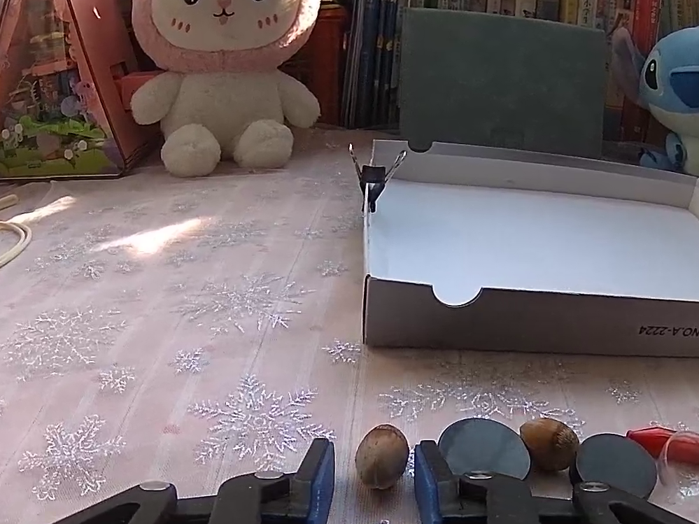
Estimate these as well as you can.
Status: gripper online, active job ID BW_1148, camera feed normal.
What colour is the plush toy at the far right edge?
The plush toy at the far right is blue.
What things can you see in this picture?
I can see a gripper, small brown nut-like objects, dark round discs, a red item, an open shallow box with a binder clip, two plush toys, books and a snowflake-patterned cloth.
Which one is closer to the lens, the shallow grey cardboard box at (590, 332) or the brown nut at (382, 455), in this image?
brown nut
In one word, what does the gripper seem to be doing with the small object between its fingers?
Grasping
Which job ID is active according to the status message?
The job ID is BW_1148.
